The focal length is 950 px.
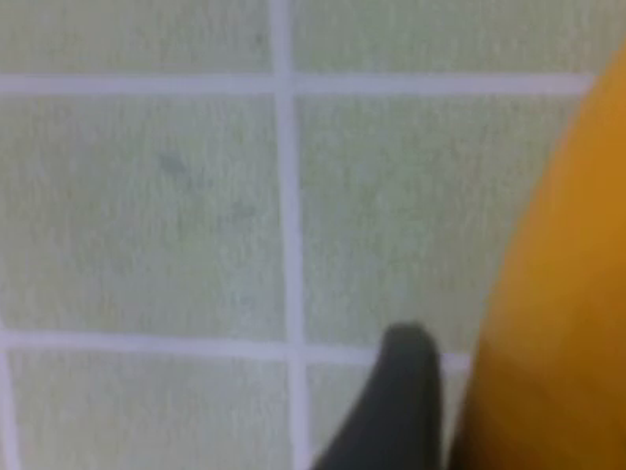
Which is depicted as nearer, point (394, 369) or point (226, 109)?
point (394, 369)

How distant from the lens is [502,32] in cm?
11.3

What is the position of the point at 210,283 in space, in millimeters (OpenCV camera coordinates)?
(-14, 7, 130)

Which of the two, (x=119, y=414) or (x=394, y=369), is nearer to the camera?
(x=394, y=369)

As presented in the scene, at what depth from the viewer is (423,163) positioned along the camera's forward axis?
120 millimetres

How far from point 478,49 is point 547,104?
0.036ft

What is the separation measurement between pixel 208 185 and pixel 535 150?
0.043 m

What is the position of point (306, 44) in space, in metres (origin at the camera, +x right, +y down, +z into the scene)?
(-0.001, -0.024, 0.118)

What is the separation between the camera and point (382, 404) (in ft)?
0.304

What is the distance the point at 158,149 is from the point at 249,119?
13 mm

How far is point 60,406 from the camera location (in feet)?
0.463

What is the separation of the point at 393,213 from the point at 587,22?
0.110ft

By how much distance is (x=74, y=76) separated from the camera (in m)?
0.126

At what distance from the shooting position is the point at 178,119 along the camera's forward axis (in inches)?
4.90

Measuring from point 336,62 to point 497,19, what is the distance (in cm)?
2.0

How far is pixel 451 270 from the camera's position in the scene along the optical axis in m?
0.123

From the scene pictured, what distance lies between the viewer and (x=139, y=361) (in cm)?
13.7

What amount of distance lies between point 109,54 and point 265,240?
31mm

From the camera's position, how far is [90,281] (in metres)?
0.134

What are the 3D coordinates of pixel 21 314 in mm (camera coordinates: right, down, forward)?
(-41, 11, 138)
